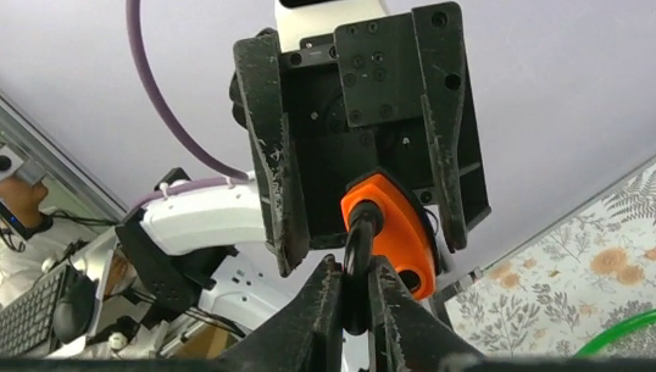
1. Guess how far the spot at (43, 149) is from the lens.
The spot at (43, 149) appears at a camera distance of 79.2 centimeters.
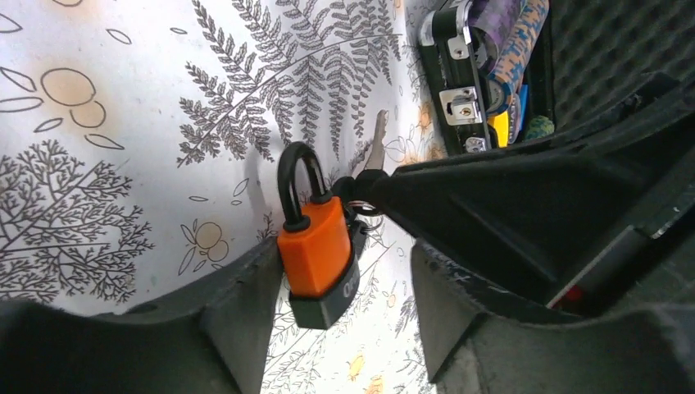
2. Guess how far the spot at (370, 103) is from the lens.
The spot at (370, 103) appears at a camera distance of 20.1 centimeters.
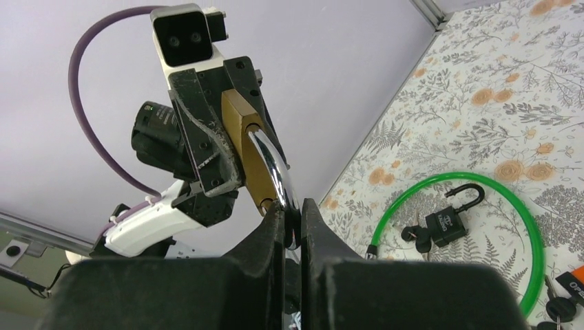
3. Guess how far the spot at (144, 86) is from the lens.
The spot at (144, 86) appears at a camera distance of 67.7 centimeters.
